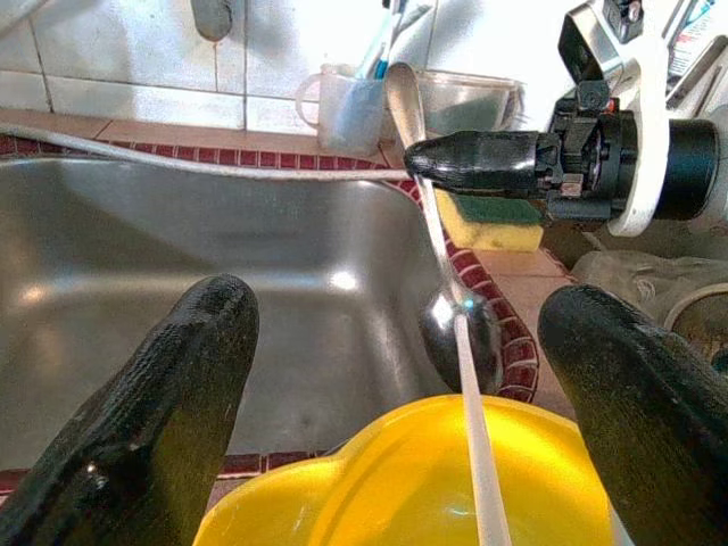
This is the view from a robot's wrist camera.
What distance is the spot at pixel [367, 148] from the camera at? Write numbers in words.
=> Forty-eight centimetres
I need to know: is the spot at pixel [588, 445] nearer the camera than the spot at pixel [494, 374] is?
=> Yes
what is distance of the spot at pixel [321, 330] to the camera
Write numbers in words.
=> Forty-eight centimetres
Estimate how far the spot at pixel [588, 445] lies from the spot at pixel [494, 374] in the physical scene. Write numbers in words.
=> Seventeen centimetres
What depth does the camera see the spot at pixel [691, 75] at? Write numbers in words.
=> Forty-nine centimetres
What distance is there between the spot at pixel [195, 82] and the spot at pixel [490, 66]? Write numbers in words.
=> Thirty-two centimetres
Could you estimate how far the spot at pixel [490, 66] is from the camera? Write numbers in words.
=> Fifty-two centimetres
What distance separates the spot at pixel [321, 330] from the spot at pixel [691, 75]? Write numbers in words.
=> Forty-nine centimetres
